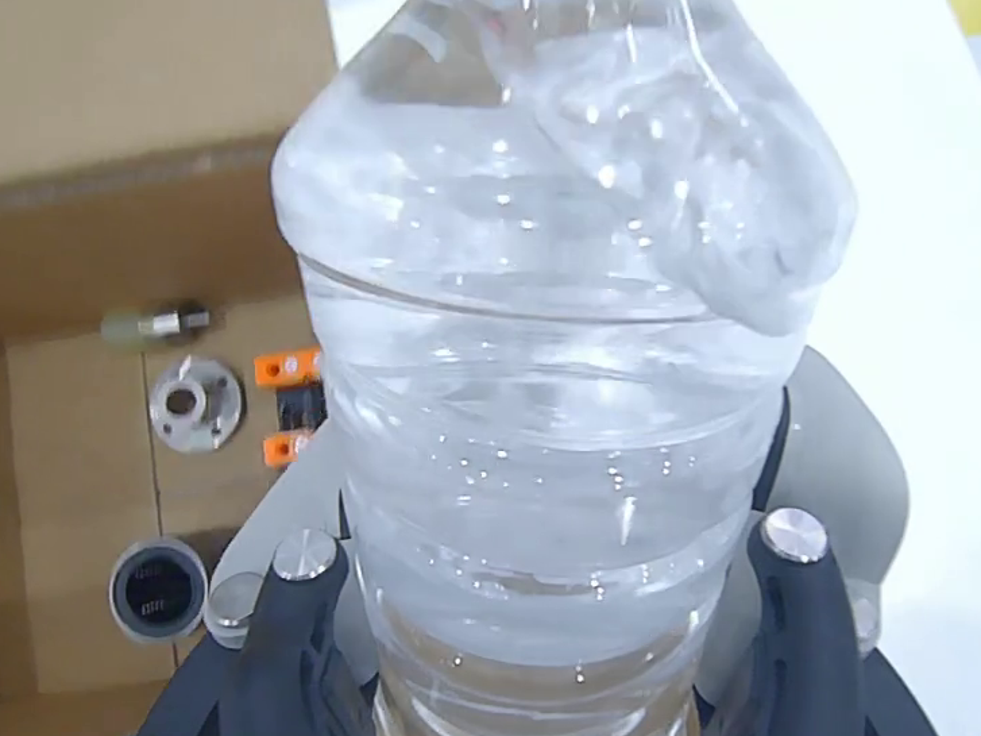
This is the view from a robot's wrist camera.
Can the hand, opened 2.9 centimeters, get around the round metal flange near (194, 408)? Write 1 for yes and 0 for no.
0
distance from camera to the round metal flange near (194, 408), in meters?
0.396 meters
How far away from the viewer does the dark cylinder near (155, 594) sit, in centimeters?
35.3 centimeters
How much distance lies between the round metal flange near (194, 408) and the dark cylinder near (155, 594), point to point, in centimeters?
10.4 centimeters
